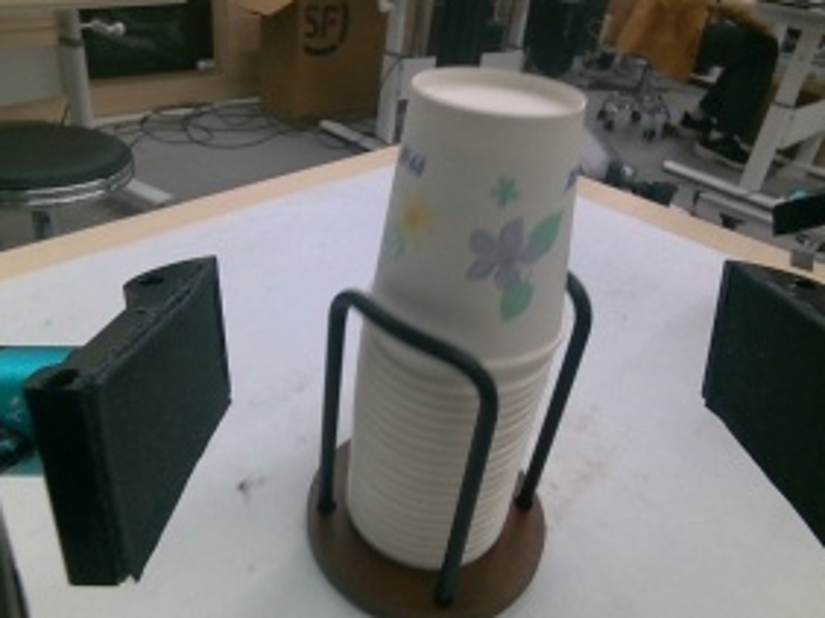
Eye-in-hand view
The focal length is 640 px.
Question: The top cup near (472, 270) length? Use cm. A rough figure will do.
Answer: It comes to about 9 centimetres.

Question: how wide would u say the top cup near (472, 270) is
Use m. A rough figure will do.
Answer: My estimate is 0.06 metres.

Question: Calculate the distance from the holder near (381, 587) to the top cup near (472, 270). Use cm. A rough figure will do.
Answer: That's roughly 14 centimetres.

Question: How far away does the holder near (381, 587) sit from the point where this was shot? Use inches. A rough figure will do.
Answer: About 10 inches from the camera.

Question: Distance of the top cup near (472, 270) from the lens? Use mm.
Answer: I'd estimate 190 millimetres.

